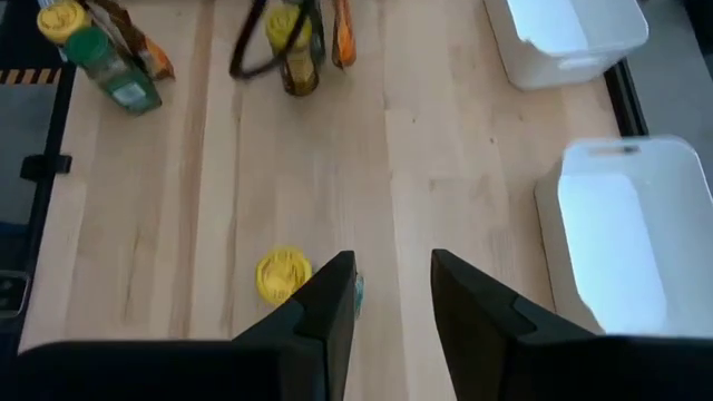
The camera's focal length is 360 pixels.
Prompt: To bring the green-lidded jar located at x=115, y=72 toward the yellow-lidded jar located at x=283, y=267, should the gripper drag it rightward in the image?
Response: yes

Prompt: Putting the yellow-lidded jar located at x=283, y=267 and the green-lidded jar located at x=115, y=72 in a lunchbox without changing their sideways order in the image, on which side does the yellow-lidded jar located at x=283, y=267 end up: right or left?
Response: right

